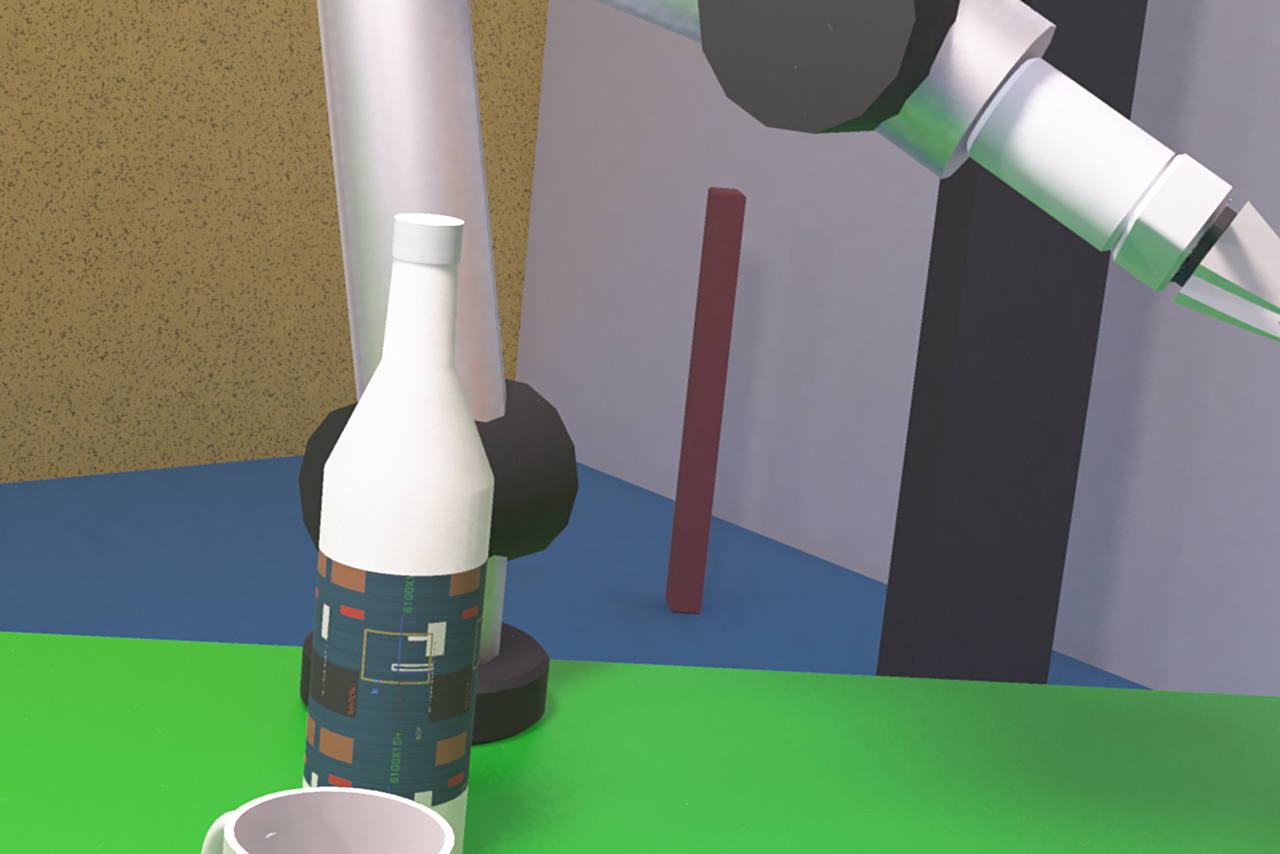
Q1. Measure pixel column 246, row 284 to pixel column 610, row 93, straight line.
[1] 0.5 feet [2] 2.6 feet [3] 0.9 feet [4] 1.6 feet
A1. [2]

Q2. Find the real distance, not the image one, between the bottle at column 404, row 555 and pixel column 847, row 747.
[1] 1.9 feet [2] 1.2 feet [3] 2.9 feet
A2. [2]

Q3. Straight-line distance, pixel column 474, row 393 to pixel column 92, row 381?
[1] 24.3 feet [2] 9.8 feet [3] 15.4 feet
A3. [2]

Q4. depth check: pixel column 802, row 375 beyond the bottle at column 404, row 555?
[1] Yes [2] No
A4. [1]

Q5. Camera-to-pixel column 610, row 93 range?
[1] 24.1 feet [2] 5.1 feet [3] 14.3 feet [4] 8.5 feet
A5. [3]

